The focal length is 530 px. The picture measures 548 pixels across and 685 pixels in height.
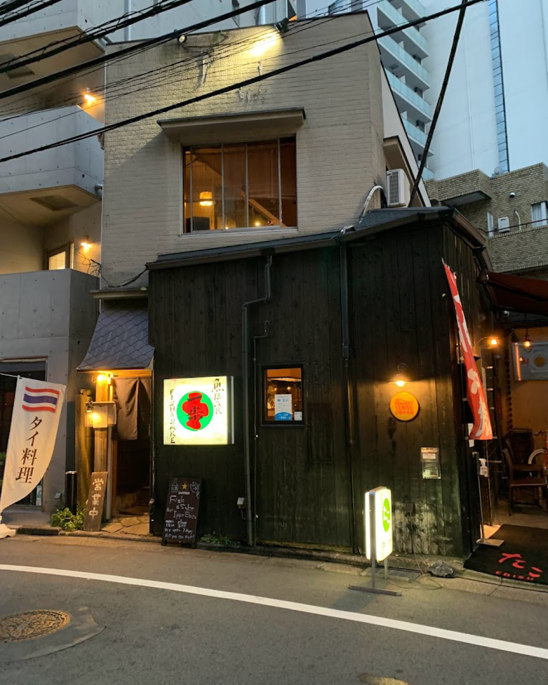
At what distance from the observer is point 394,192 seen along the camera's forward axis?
1116 centimetres

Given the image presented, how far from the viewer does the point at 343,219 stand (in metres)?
10.4

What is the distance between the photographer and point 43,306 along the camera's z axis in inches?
482

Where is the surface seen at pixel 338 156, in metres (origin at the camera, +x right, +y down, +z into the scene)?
(1.28, -3.68, 10.56)

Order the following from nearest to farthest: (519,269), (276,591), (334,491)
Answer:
(276,591), (334,491), (519,269)

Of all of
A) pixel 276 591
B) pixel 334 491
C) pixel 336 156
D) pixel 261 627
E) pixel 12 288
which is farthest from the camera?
pixel 12 288

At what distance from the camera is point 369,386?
823 cm

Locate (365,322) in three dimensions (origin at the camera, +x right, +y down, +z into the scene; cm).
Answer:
(143, -32, 839)

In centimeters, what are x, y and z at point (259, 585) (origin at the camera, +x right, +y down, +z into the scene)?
(-18, 309, 677)

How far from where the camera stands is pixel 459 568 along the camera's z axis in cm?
720

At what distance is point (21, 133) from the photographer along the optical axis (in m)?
13.7

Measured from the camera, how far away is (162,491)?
9.48 metres

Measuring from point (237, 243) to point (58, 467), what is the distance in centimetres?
615

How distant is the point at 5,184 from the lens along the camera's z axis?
13523 mm

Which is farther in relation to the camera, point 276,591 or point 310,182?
point 310,182

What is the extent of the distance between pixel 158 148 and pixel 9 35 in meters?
6.05

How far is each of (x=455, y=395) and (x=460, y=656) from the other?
148 inches

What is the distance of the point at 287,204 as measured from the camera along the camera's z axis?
10.9m

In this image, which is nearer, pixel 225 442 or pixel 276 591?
pixel 276 591

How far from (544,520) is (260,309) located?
251 inches

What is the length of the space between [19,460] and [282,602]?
18.1 ft

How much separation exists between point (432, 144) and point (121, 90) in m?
40.0

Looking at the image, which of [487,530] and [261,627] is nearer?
[261,627]
